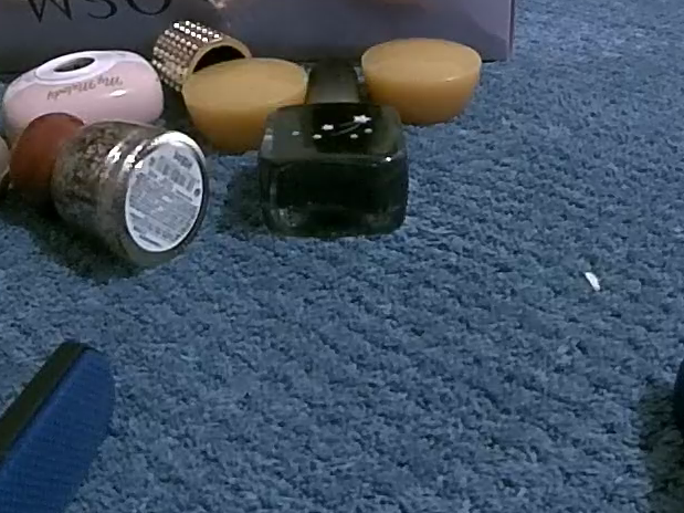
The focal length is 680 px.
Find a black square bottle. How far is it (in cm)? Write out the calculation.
Position in the image: (334, 167)
Edges: (259, 149), (406, 149)
Size in pixels = 406 - 259 = 147 px
True size ~ 3.3 cm
Distance = focal length * true size / size in pixels = 680 * 3.3 / 147 = 15.3 cm
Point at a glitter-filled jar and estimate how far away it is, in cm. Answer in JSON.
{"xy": [138, 195], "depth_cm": 13.7}
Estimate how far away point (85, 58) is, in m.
0.196
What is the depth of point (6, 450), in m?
0.072
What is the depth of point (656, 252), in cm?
14.7
